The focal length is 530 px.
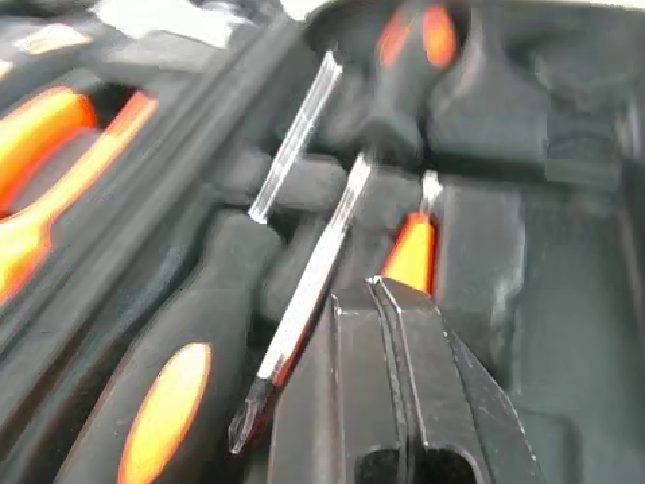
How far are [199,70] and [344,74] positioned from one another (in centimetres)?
5.0

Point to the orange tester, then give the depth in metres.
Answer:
(411, 250), 0.125 metres

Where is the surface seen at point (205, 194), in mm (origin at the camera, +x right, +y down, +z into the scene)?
(-30, -12, 141)

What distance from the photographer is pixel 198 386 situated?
0.101 metres

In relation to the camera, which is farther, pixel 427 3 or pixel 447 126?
pixel 427 3

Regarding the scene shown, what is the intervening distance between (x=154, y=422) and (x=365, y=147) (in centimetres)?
9.6

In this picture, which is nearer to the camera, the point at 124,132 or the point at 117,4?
the point at 124,132

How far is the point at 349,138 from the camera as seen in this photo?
16.0cm

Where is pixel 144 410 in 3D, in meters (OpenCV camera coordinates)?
(-0.032, 0.031, 0.097)

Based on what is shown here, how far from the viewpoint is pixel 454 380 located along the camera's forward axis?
2.54 inches

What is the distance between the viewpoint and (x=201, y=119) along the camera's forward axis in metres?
0.157

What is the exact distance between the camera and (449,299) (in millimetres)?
112

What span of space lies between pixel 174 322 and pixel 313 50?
0.410 ft

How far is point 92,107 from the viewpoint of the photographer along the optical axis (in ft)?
0.588

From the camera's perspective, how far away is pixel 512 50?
18.8 centimetres

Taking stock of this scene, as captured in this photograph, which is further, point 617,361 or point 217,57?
point 217,57

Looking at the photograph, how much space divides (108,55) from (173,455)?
15.2 centimetres

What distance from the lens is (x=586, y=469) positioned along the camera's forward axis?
0.329 feet
